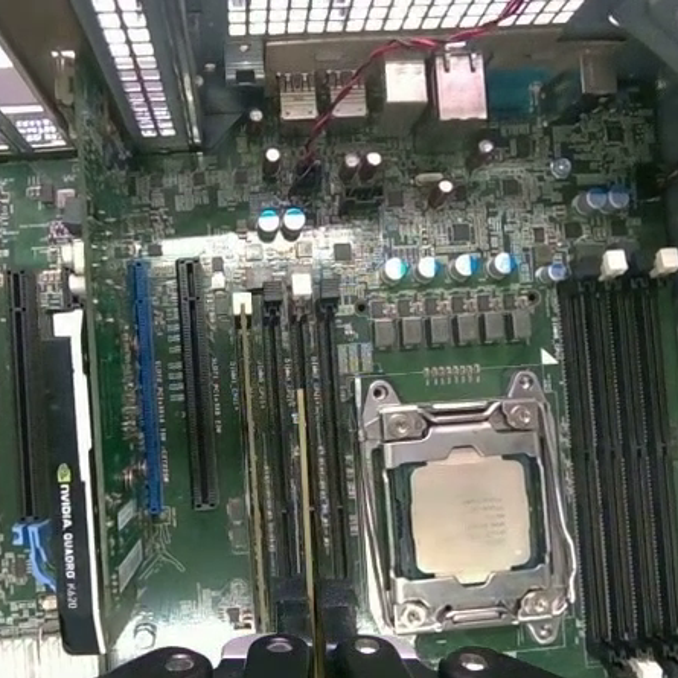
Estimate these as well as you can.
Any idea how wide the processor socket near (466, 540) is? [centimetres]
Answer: 7.7 cm
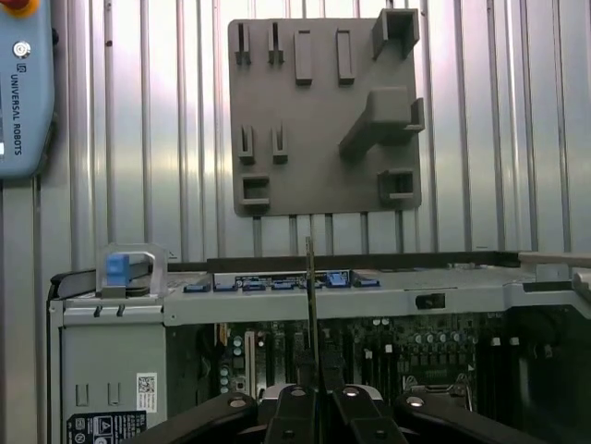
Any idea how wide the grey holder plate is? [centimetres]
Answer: 20.2 cm
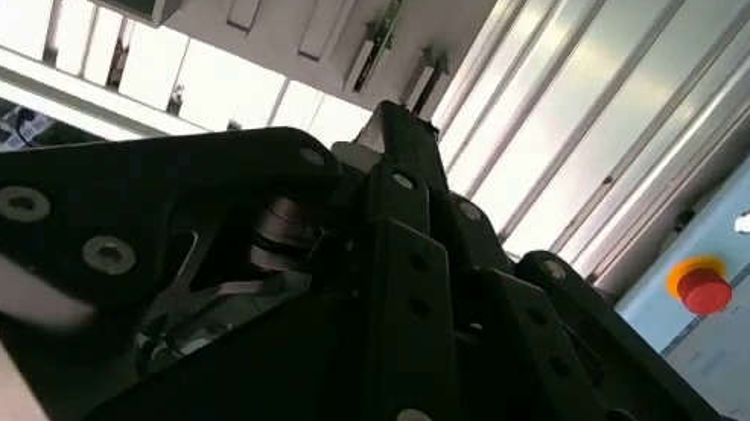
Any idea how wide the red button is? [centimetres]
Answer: 3.1 cm
